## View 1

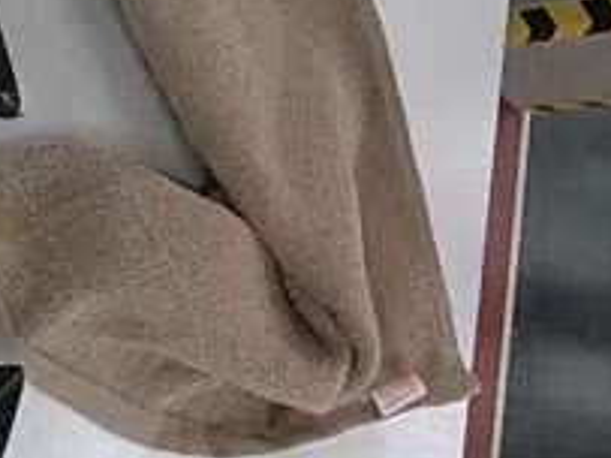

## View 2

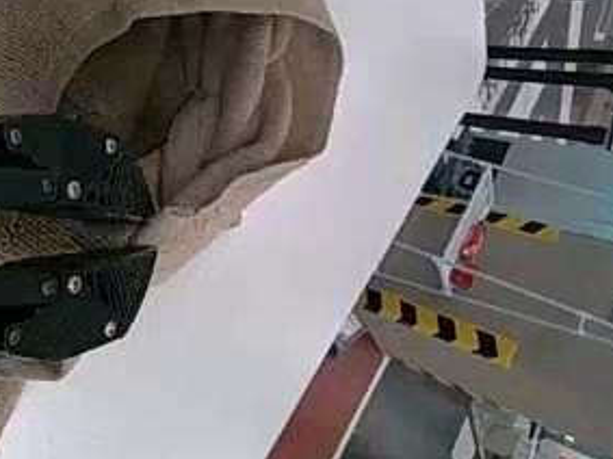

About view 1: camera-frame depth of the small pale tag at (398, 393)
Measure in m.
0.32m.
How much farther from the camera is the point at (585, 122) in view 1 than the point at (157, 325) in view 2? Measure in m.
3.63m.
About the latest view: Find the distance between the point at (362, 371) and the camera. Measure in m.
2.80m.
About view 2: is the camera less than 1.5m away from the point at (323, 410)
Nope.
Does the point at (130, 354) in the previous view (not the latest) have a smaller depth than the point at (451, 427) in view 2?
Yep.
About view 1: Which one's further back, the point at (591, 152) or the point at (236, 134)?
The point at (591, 152).
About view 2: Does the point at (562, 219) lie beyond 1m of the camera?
Yep.
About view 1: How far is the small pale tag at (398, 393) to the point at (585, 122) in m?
4.05m.
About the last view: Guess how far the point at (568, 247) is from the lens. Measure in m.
2.10m.
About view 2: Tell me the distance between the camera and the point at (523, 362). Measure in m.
1.91m.
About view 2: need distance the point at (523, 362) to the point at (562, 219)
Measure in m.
0.73m.
